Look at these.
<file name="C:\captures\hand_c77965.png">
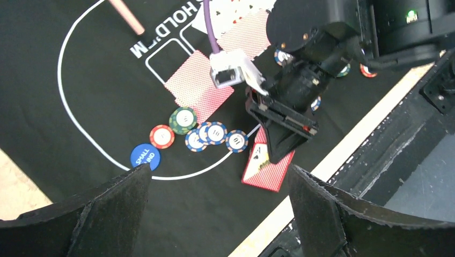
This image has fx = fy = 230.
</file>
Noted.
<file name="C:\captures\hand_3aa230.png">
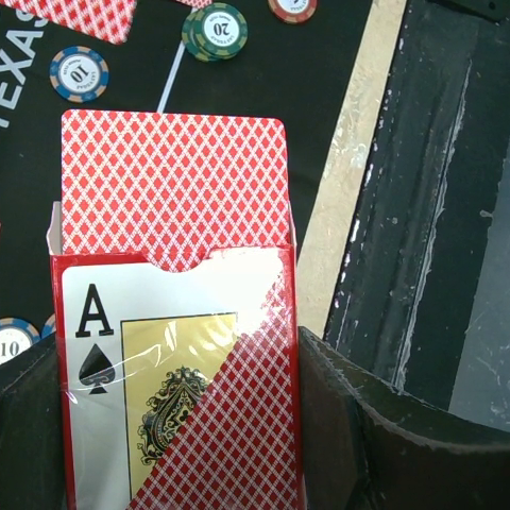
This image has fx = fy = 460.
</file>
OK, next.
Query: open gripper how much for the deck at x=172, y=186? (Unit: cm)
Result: 4.3 centimetres
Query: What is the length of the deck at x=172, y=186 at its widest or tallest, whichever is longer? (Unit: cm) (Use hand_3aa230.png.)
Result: 6.1 centimetres
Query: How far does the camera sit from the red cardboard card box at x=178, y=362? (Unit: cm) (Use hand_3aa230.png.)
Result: 11.7 centimetres
